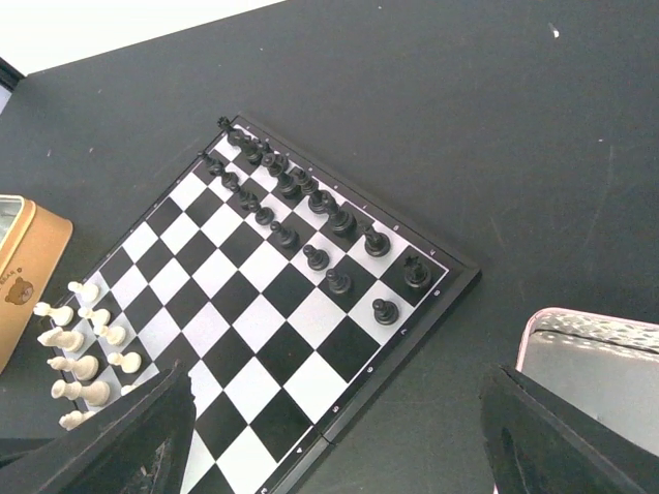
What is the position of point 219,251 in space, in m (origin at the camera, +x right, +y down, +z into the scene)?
(-0.090, 0.004, 0.330)

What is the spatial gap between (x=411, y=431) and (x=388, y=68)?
1.001ft

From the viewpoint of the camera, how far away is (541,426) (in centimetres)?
6.8

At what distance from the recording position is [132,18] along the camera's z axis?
57.0 cm

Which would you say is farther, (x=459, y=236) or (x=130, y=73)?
(x=130, y=73)

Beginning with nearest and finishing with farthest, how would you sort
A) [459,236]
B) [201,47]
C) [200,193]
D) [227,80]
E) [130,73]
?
[459,236], [200,193], [227,80], [201,47], [130,73]

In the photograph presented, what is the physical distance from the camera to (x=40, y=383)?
36.2cm

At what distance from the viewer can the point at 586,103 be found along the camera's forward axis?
0.288 m

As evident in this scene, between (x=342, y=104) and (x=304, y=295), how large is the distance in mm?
189

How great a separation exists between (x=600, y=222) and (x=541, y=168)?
0.174ft

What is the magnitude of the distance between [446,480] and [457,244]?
0.144 m

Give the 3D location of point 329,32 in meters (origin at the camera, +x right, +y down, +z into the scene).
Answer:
(0.000, -0.228, 0.427)

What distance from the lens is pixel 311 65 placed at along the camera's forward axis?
41.3cm

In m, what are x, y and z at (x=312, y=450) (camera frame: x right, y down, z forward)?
(-0.010, 0.121, 0.240)

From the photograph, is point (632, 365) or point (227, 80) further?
point (227, 80)

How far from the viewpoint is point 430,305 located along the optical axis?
252 mm

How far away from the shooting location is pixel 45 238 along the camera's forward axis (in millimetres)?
413

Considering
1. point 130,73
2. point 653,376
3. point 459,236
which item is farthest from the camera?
point 130,73

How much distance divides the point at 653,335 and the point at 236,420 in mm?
236

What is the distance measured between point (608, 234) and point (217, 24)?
504mm

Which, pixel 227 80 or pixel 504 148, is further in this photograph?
pixel 227 80

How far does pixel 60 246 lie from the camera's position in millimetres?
428

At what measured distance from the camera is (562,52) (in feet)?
1.030
